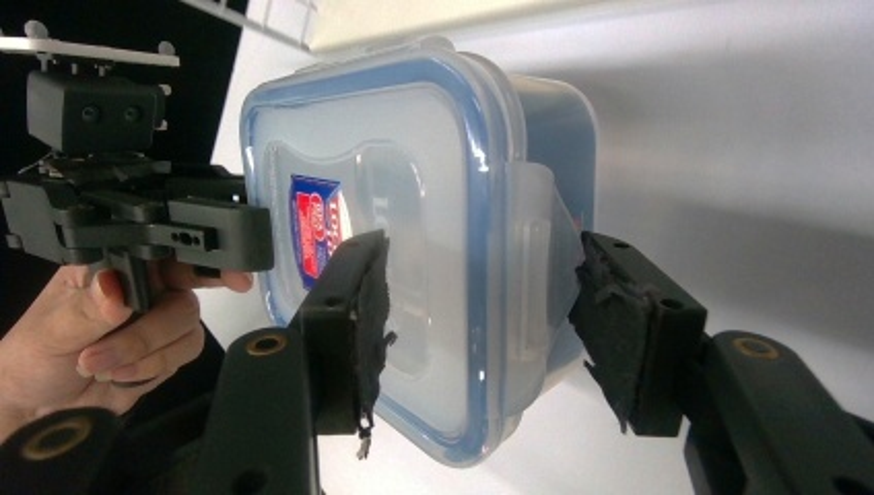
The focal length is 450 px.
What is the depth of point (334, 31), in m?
0.283
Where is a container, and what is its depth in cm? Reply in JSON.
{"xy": [398, 137], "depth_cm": 9.1}
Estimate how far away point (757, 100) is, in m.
0.120
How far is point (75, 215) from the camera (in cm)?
15.4
